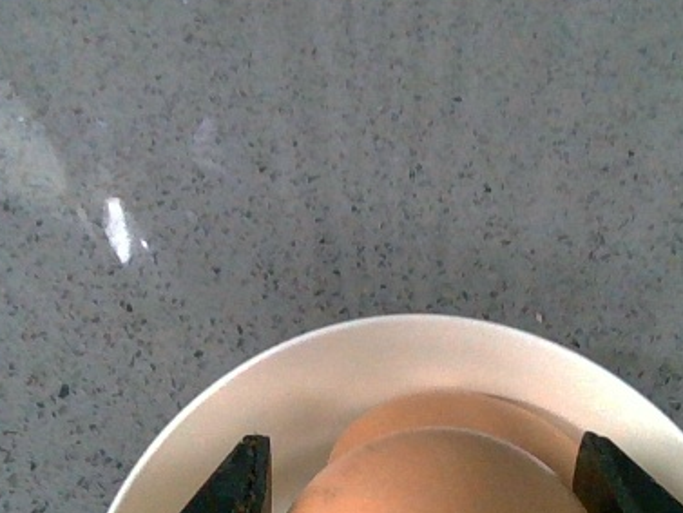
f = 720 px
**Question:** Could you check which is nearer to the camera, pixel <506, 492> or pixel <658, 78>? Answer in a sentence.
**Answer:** Comparing pixel <506, 492> and pixel <658, 78>, the smaller distance from the camera belongs to pixel <506, 492>.

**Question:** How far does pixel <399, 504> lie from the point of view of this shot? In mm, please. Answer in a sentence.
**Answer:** Pixel <399, 504> has a depth from the camera of 78mm.

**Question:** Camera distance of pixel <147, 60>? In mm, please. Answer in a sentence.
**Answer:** The depth of pixel <147, 60> is 281mm.

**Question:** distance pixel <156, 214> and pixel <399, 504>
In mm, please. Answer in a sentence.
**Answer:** From pixel <156, 214> to pixel <399, 504> it is 172mm.

